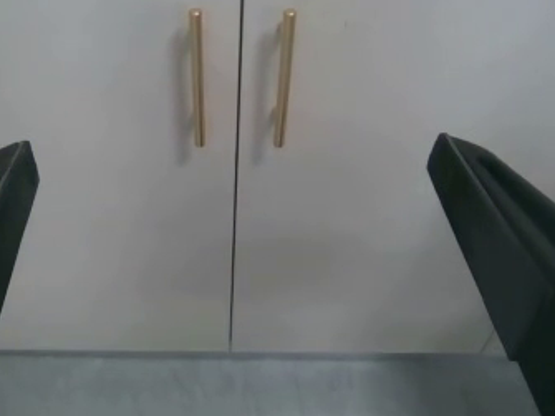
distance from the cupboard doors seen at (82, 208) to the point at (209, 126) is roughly 190 millimetres
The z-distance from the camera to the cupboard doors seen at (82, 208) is 607 millimetres.
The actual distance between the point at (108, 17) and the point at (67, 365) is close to 708 millimetres.
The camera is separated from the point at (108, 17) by 442 millimetres.
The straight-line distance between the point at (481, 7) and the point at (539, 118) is 157 millimetres.
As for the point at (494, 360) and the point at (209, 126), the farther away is the point at (494, 360).
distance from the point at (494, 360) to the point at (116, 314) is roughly 679 millimetres
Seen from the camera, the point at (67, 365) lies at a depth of 938 millimetres.
